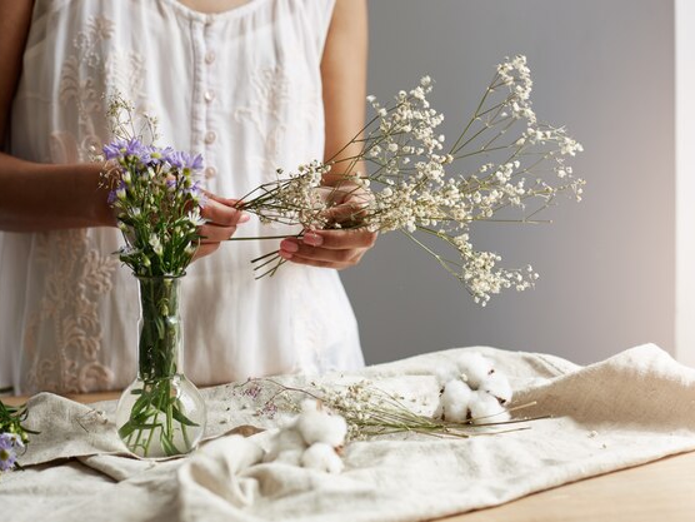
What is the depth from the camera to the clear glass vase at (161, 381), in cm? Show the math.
Edges: (161, 277), (161, 457)
Real size across the line of sight ≈ 19.9 cm
Size in the image = 457 - 277 = 180 px
Focal length ≈ 920 px
Depth = focal length × real size / size in the image = 920 × 19.9 / 180 = 101.7 cm
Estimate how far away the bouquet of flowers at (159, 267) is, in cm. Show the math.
Edges: (152, 118), (154, 457)
Real size across the line of sight ≈ 37.0 cm
Size in the image = √((154 - 152)² + (457 - 118)²) = 339 px
Depth = focal length × real size / size in the image = 920 × 37.0 / 339 = 100.4 cm
